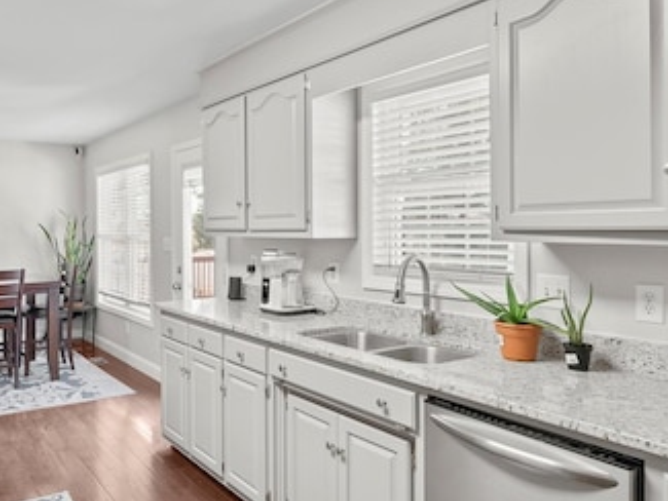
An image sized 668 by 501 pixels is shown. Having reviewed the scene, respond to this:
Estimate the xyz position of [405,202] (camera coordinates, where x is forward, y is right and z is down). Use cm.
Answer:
(291, 32, -23)

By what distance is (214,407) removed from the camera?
3024 millimetres

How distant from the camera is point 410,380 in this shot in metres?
1.99

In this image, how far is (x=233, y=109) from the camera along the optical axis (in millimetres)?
3451

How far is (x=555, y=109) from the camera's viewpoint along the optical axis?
1951 mm

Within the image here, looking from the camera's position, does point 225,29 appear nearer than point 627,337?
No

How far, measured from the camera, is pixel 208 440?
3.09 m

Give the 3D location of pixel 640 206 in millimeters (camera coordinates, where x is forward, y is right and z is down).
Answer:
(1774, 807, -122)

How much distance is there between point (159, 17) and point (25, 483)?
2.51m

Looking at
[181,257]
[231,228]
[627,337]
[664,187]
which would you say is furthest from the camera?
[181,257]

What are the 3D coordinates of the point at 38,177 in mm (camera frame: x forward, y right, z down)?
(6505, -3390, -834)

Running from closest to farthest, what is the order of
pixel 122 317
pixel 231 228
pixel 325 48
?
pixel 325 48
pixel 231 228
pixel 122 317

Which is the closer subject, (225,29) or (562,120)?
(562,120)

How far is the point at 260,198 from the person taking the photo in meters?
3.27

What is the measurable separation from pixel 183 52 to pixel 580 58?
7.75 ft

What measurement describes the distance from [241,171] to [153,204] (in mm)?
2123

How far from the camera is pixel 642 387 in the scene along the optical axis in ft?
6.25

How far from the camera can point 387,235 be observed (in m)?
3.00

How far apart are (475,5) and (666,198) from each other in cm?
97

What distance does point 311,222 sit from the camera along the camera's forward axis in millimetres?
2953

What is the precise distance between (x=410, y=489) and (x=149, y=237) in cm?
399

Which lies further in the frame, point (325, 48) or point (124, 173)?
point (124, 173)

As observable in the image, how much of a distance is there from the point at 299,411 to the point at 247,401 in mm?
393
